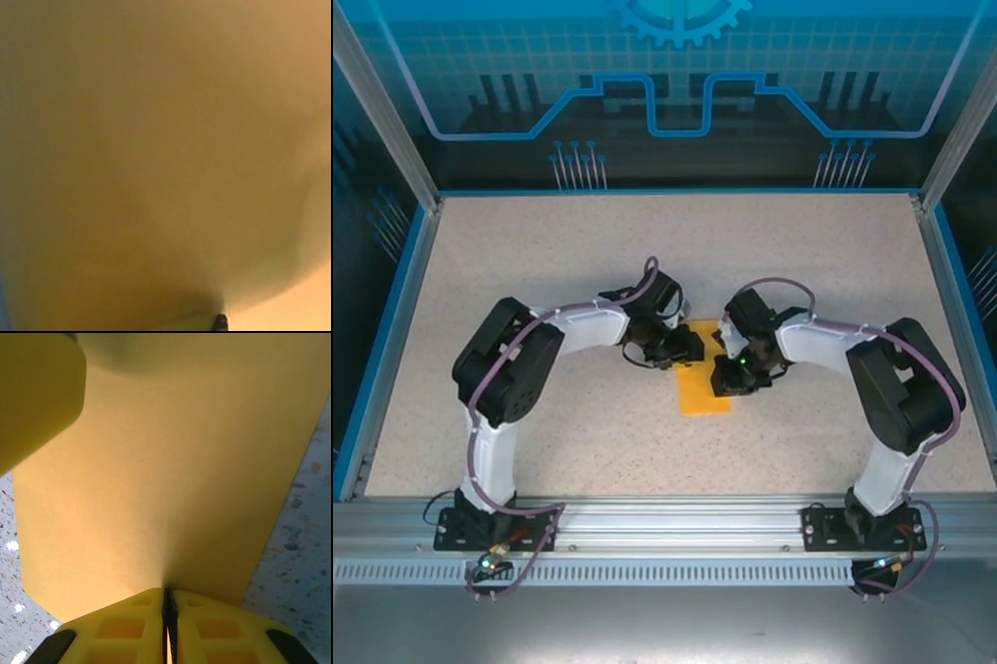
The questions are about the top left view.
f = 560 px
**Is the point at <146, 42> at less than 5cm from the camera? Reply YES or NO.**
NO

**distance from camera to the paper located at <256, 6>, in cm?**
7.6cm

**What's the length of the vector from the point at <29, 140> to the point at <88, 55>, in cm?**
1.2cm

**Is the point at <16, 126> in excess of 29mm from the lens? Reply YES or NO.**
YES

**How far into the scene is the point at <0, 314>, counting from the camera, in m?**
0.077m

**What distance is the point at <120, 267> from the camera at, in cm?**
8.3cm

